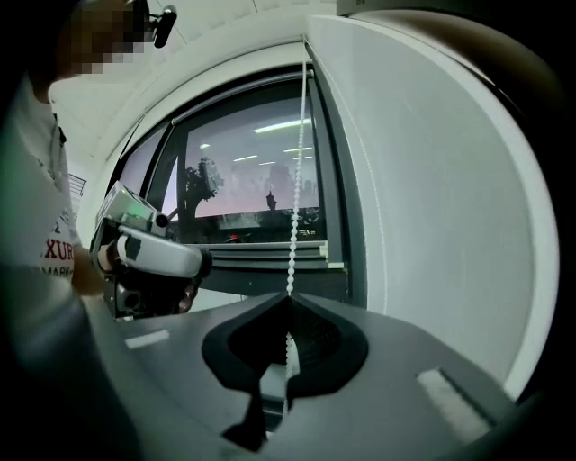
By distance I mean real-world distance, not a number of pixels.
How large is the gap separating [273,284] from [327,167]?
1.022 feet

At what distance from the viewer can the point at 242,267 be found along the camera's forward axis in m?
0.313

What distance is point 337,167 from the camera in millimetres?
306

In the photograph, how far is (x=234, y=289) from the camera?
317 mm

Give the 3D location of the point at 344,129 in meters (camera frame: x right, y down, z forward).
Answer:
(0.139, -0.259, 0.299)

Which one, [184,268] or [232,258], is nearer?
[184,268]

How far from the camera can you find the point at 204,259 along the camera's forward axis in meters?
0.093

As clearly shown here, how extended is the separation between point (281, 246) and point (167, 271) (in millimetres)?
244

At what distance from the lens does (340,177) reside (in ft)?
0.959

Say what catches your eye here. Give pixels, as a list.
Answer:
- bead chain [297,180]

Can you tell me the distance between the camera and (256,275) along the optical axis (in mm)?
314

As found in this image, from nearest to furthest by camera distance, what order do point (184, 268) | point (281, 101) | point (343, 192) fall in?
point (184, 268) → point (343, 192) → point (281, 101)

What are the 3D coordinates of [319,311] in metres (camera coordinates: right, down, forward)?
(0.017, 0.050, 0.074)

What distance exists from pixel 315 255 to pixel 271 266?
102mm

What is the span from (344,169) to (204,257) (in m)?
0.304

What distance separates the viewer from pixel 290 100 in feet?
1.493

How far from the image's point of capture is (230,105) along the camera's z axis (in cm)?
50.7

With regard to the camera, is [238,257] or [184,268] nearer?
[184,268]
